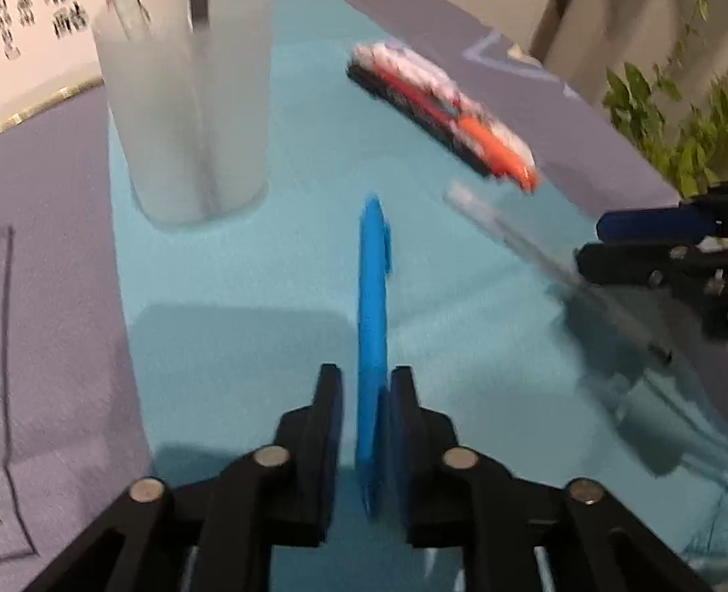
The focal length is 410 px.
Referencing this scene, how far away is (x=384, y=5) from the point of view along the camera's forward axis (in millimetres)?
372

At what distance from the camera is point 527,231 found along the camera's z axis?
20.6 centimetres

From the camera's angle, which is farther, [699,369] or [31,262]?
[699,369]

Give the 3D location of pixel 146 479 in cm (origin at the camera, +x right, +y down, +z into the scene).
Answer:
(-4.5, 3.8, 7.0)

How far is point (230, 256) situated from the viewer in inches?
6.70

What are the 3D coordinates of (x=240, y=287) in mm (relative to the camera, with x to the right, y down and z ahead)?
(-50, -3, 162)

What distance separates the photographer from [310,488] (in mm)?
75

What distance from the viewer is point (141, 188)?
153 mm

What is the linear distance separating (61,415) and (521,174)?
25.8 cm

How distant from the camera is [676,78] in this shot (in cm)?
50.0

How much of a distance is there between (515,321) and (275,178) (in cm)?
13.6

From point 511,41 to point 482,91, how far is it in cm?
16.0

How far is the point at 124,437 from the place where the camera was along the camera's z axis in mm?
120

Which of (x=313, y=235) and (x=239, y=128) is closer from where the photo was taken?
(x=239, y=128)

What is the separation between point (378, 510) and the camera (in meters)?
0.12

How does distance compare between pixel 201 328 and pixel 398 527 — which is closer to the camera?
pixel 398 527

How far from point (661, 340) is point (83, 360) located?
27.5 cm
